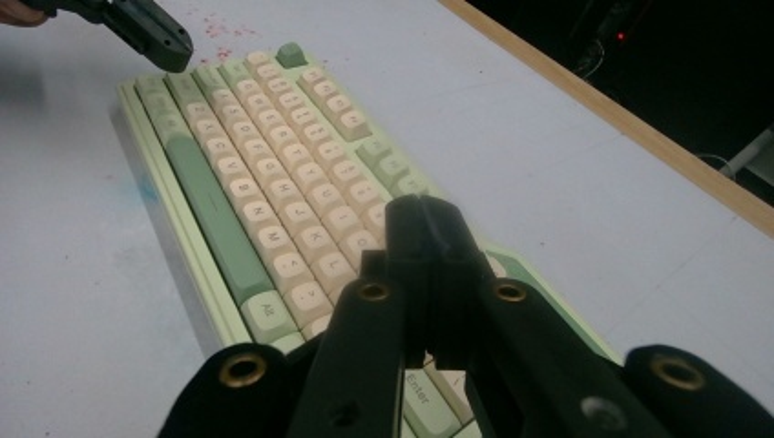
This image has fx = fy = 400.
> To grasp the space bar, what opening width is needed?
1.7 centimetres
